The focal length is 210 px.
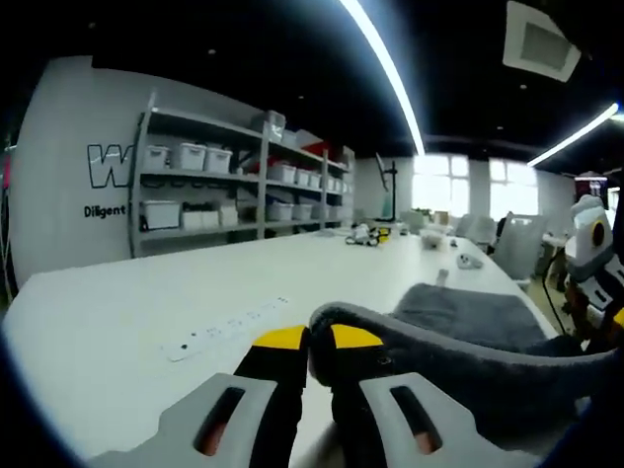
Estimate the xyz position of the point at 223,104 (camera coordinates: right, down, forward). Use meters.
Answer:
(-1.292, -1.878, 2.419)

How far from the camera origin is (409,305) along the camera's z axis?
1.242 feet

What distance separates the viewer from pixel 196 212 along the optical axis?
6.806 ft

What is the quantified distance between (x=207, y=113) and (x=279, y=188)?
6.131 ft

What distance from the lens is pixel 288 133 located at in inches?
113.56

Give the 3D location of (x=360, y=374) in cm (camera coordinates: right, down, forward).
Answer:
(1.8, 5.2, 6.3)

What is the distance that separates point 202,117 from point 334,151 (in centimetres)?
377.6

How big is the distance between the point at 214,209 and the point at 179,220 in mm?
641

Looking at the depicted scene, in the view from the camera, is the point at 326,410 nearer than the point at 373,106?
Yes

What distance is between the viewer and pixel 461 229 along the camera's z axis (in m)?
3.039

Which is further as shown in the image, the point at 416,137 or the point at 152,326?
the point at 416,137

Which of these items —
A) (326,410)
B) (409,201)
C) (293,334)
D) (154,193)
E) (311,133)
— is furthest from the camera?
(409,201)

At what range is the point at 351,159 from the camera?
509.9 centimetres

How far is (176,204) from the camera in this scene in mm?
1818

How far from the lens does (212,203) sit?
8.445ft

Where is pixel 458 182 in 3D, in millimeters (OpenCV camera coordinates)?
(4044, -1431, 4629)

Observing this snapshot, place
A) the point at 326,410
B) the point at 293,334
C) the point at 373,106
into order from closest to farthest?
the point at 293,334, the point at 326,410, the point at 373,106

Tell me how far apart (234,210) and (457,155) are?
5.822 metres

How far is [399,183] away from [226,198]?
4.715 metres

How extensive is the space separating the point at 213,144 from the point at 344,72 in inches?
81.54

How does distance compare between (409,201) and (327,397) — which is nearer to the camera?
(327,397)

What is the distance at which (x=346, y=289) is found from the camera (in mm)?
489

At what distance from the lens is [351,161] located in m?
5.067
